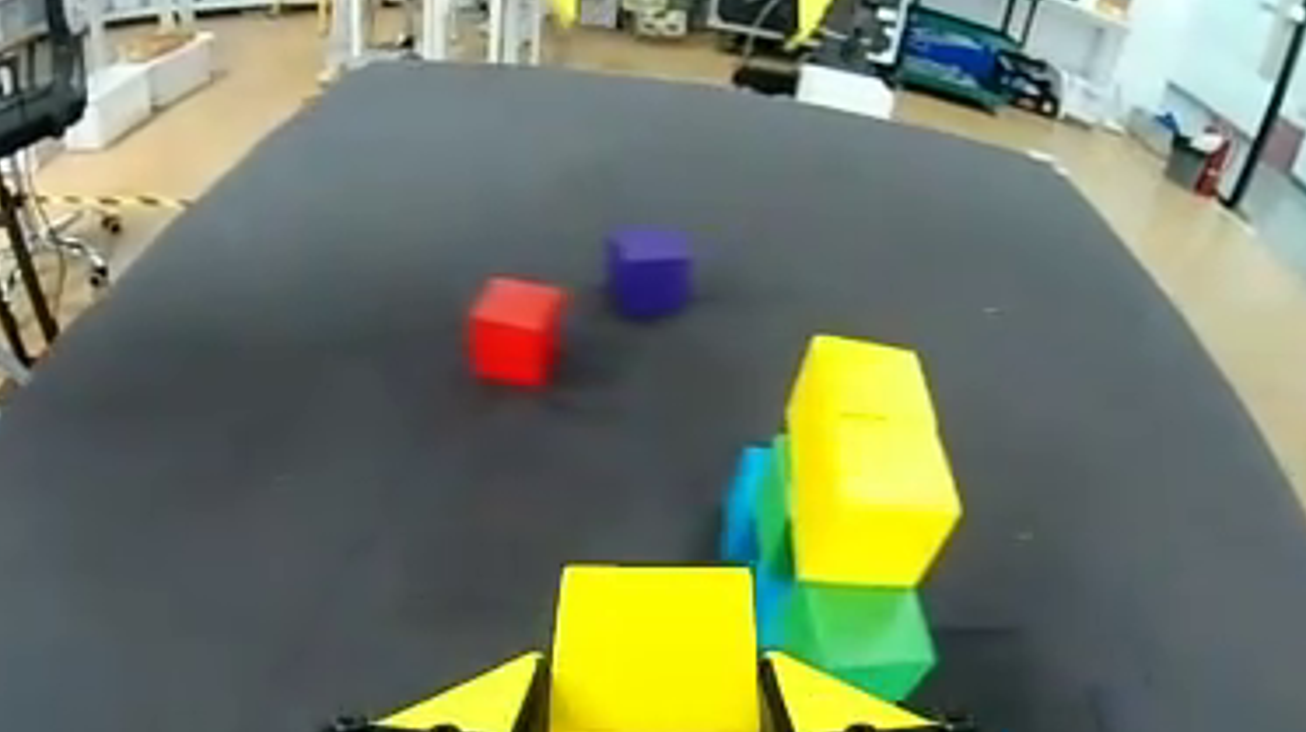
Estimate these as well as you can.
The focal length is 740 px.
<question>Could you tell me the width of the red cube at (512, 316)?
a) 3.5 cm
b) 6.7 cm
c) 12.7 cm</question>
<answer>a)</answer>
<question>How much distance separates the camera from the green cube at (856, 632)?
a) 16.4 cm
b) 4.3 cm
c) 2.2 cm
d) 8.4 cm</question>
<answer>a)</answer>
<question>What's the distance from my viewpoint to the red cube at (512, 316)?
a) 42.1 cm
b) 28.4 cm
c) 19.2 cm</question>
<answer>b)</answer>
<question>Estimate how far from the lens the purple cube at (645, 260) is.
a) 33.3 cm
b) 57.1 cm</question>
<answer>a)</answer>
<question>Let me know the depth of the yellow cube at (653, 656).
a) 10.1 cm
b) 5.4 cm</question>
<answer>a)</answer>
